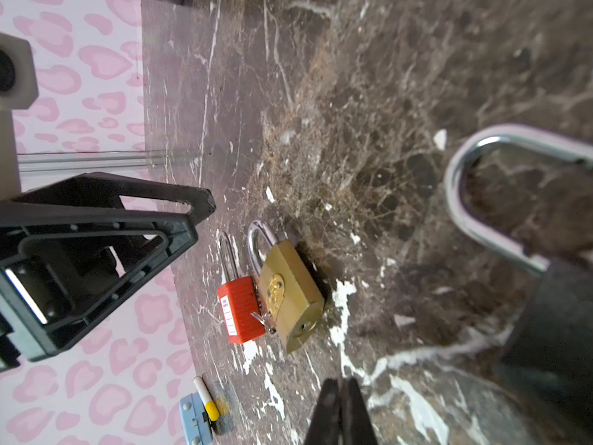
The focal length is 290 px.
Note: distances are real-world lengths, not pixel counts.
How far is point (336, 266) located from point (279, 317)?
0.148 feet

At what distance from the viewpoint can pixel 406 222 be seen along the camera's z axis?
94mm

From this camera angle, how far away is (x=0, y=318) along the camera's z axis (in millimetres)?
145

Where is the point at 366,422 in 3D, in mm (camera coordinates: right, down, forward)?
(18, 47, 70)

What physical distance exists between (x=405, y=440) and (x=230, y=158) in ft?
0.675

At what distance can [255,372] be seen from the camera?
0.283 metres

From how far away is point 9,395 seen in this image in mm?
643

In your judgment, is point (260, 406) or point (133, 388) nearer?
point (260, 406)

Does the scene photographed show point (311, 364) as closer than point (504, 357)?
No

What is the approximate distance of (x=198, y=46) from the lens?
26.4 cm

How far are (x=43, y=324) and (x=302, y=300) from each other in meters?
0.116

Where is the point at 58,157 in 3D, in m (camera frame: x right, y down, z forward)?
(-0.548, -0.140, 0.781)

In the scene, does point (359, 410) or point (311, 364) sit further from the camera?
point (311, 364)

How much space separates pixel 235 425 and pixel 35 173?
28.58 inches

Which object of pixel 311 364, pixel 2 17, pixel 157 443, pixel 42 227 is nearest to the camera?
pixel 42 227

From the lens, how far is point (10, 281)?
14.1 centimetres

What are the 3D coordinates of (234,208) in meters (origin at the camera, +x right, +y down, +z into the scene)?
(-0.050, -0.010, 0.255)

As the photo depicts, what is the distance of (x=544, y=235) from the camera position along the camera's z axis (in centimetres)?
5.9

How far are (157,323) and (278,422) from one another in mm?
611

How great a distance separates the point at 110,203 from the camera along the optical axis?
8.33 inches

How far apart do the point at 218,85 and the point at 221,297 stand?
0.158 m

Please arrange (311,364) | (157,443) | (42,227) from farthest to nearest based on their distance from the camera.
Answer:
(157,443), (311,364), (42,227)

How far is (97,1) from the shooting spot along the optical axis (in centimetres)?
50.4
